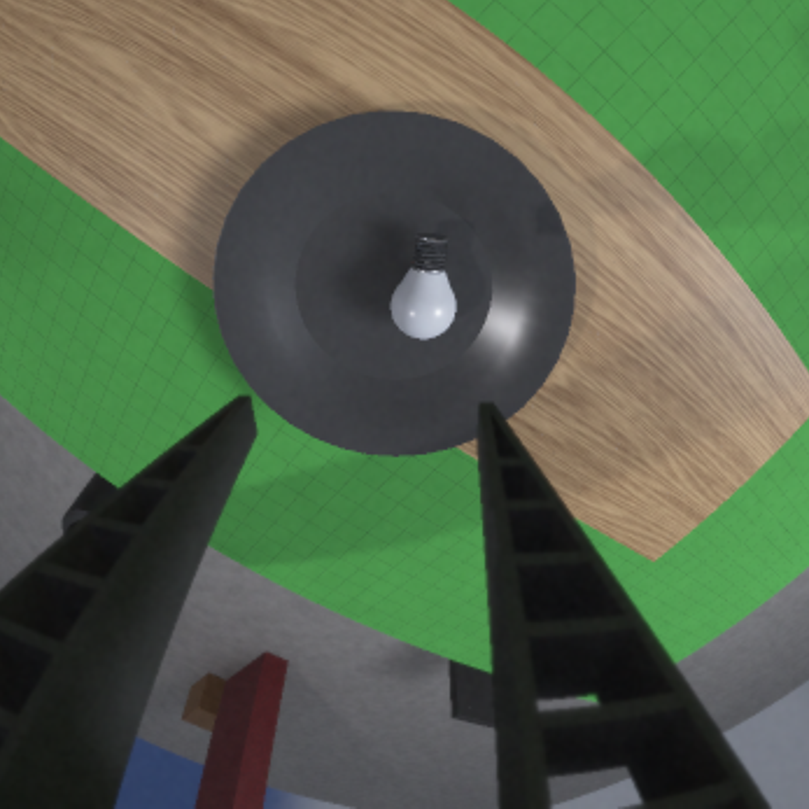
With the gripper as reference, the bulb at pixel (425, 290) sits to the right.
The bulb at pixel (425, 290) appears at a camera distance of 23.7 cm.
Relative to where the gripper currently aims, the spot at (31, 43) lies 23.6 cm left and 16.8 cm up.
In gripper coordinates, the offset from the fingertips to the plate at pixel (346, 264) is 3.1 cm left, 0.4 cm up and 14.7 cm forward.
